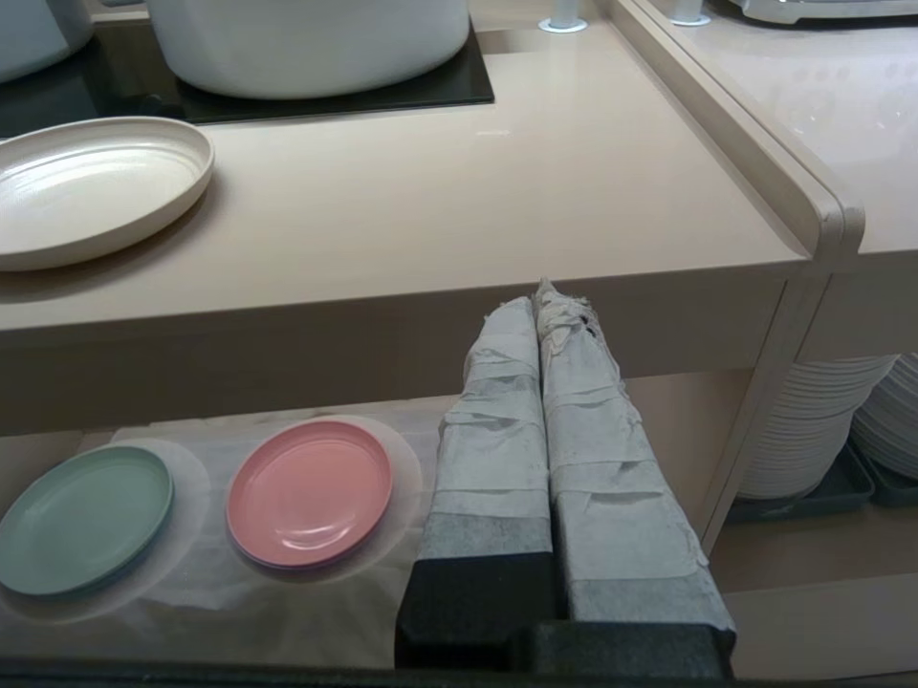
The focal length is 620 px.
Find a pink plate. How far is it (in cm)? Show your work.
Location: (308, 492)
Edge pixels: (232, 533), (386, 455)
Size in pixels = sqrt((386 - 232)**2 + (533 - 455)**2) = 173 px
True size ~ 19.2 cm
Distance from the camera = focal length * true size / size in pixels = 620 * 19.2 / 173 = 68.8 cm
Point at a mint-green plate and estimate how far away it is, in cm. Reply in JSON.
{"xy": [84, 520], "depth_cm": 72.1}
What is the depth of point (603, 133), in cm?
50.2
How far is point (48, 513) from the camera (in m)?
0.727
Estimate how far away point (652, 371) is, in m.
0.430
